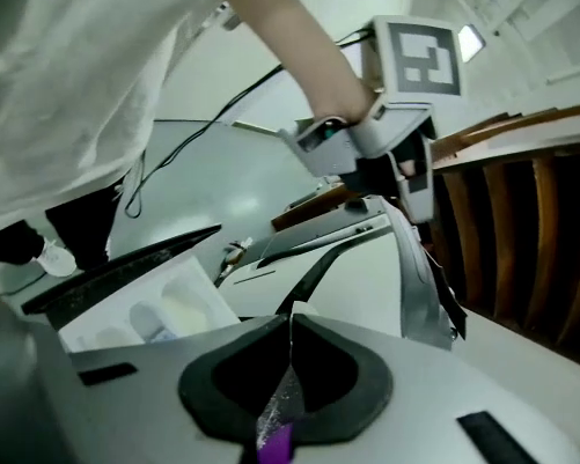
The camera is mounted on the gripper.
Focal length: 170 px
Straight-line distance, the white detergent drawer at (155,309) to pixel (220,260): 1.16 m.
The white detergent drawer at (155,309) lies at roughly 0.15 m from the camera.
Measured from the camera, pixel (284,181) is 2.31 m away.
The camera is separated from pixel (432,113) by 0.08 m.
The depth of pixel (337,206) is 1.46 m.
